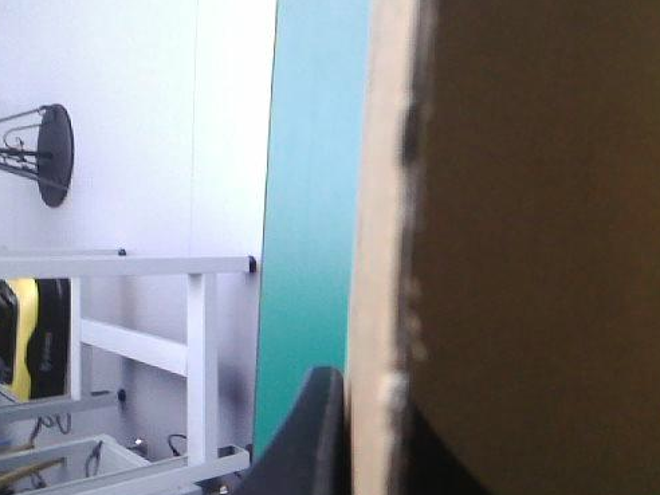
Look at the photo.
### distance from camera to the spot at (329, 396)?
10 centimetres

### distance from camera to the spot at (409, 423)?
9 centimetres

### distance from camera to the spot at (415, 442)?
9 centimetres

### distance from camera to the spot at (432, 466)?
8 centimetres

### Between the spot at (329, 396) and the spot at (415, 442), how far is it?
2 centimetres

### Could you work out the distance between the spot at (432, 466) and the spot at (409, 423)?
1 centimetre

